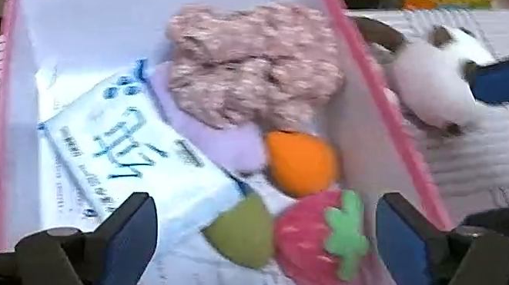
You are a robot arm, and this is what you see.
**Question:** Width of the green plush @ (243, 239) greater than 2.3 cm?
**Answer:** yes

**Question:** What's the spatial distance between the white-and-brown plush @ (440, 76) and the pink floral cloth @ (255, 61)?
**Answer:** 14.0 cm

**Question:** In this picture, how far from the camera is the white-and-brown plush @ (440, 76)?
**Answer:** 39.7 cm

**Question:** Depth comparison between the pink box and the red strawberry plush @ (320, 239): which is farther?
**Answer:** the red strawberry plush

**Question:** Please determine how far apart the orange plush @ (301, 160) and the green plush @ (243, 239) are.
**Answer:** 6.3 cm

